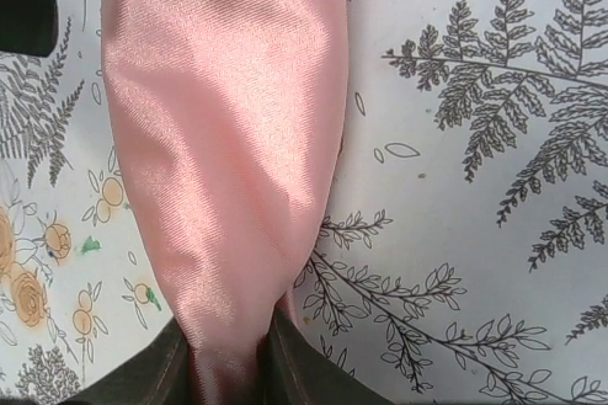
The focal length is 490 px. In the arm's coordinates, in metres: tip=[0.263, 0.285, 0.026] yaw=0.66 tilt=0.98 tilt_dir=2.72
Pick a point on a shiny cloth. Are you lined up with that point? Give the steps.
Shiny cloth: pixel (227, 46)
Going straight down, the gripper lands at: (255, 311)
Offset right in the picture ≈ 0.017 m (as if seen from straight overhead; perspective puts the point's pixel left of the landing spot)
Offset up in the picture ≈ 0.072 m
Picture right, in the arm's axes = (cos(yaw), sin(yaw)) = (cos(0.66), sin(0.66)) = (0.790, 0.613)
Picture up, in the arm's axes = (-sin(yaw), cos(yaw)) = (-0.613, 0.790)
Move = offset right × picture right + offset up × picture up = 0.017 × (0.790, 0.613) + 0.072 × (-0.613, 0.790) = (-0.031, 0.067) m
Target = tip + move = (0.263, 0.285) + (-0.031, 0.067) = (0.232, 0.352) m
Distance to move = √((-0.031)² + 0.067²) = 0.074 m
Lined up (within 0.02 m)? 0.074 ≥ 0.02, so no
